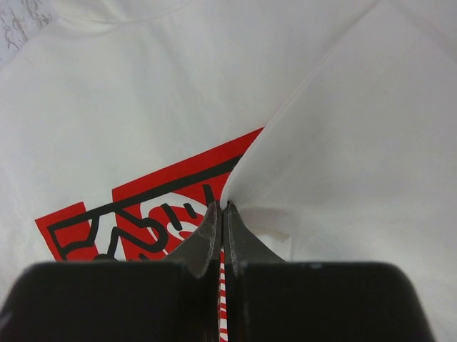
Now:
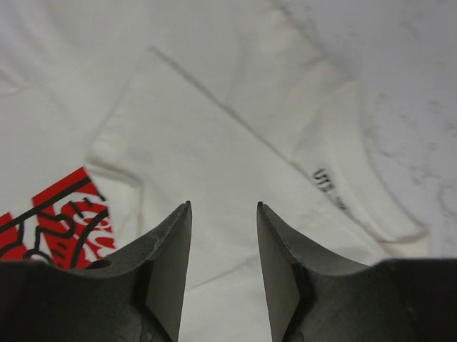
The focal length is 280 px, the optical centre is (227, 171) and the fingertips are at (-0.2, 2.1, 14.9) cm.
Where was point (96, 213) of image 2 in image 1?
[197, 227]
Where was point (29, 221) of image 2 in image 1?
[106, 218]
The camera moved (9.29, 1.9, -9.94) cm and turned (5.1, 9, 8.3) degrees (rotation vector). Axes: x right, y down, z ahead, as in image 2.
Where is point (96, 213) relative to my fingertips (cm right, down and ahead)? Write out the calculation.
Match in image 1: (197, 227)
Lens distortion: small
With the camera's turn undone = (197, 227) rotated by (-5.1, -9, -8.3) degrees = (161, 263)
Shift in x = 161 - 96 = 65 px
Pixels from centre = 161 - 227 = -66 px
Depth = (focal length * move right - pixels from centre * move ahead) / shift = (280 * 9.29 - (-66) * (-9.94)) / 65 = (2601.2 - 656.04) / 65 = 1945.16 / 65 = 29.9 cm
Right of the camera = (x - centre x) * depth / focal length = (96 - 227) * 29.9 / 280 = -14.0 cm
Down from the camera = (y - centre y) * depth / focal length = (213 - 171) * 29.9 / 280 = 4.5 cm
From the fingertips = (right, down, depth) - fingertips = (-14.0, 4.5, 29.9) - (-0.2, 2.1, 14.9) = (-13.8, 2.4, 15.0) cm
Between the fingers? no
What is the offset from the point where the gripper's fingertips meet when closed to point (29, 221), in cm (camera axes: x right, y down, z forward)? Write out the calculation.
Match in image 1: (106, 218)
Lens distortion: small
With the camera's turn undone = (106, 218) rotated by (-5.1, -9, -8.3) degrees = (57, 272)
Shift in y = 272 - 221 = 51 px
Pixels from centre = 272 - 171 = 101 px
Depth = (focal length * move down - pixels from centre * move ahead) / shift = (280 * 1.9 - 101 * (-9.94)) / 51 = (532 - (-1003.94)) / 51 = 1535.94 / 51 = 30.1 cm
Right of the camera ~ -21.6 cm
Down from the camera ~ 5.4 cm
From the fingertips = (right, down, depth) - fingertips = (-21.6, 5.4, 30.1) - (-0.2, 2.1, 14.9) = (-21.4, 3.3, 15.2) cm
Between the fingers? no
